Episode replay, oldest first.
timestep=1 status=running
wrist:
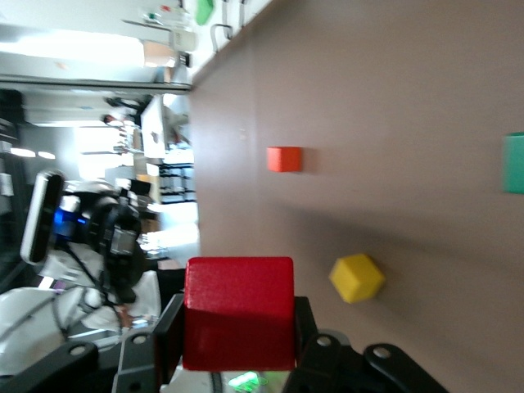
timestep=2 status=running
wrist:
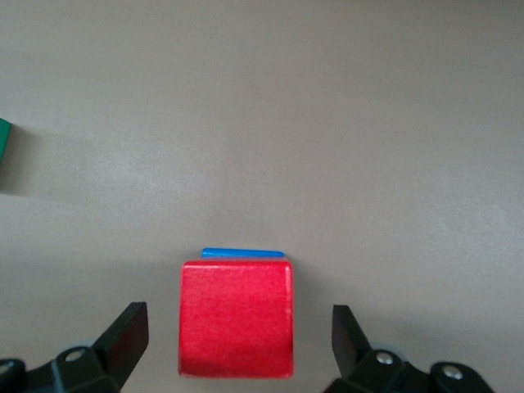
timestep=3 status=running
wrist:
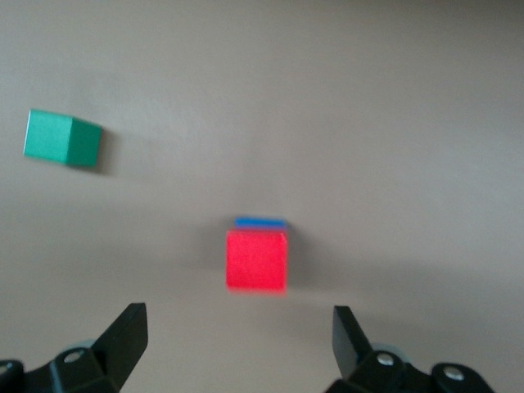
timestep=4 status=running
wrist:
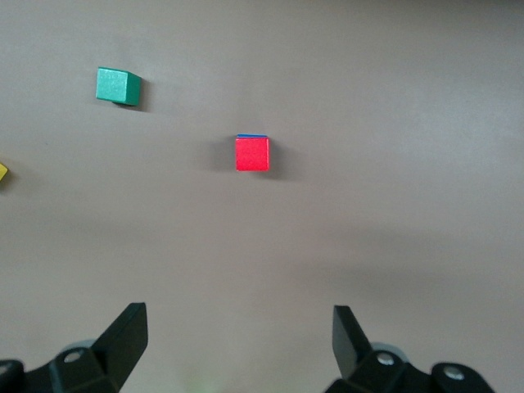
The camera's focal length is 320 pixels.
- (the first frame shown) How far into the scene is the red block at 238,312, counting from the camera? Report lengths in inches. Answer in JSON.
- {"estimate_in": 5.6}
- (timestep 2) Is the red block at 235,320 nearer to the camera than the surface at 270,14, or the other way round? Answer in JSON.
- {"estimate": "red block at 235,320"}
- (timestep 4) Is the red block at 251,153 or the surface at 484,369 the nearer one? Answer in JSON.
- {"estimate": "red block at 251,153"}
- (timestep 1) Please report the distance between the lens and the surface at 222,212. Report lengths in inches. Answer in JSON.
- {"estimate_in": 46.8}
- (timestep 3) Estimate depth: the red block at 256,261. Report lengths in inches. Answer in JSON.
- {"estimate_in": 10.5}
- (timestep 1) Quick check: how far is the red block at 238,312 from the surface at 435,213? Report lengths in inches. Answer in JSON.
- {"estimate_in": 12.8}
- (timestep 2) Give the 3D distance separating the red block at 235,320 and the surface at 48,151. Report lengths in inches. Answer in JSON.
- {"estimate_in": 8.6}
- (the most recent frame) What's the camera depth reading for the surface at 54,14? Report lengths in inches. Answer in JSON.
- {"estimate_in": 20.8}
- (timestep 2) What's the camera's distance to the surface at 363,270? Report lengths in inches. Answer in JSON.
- {"estimate_in": 9.2}
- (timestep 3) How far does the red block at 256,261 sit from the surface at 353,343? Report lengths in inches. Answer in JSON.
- {"estimate_in": 6.1}
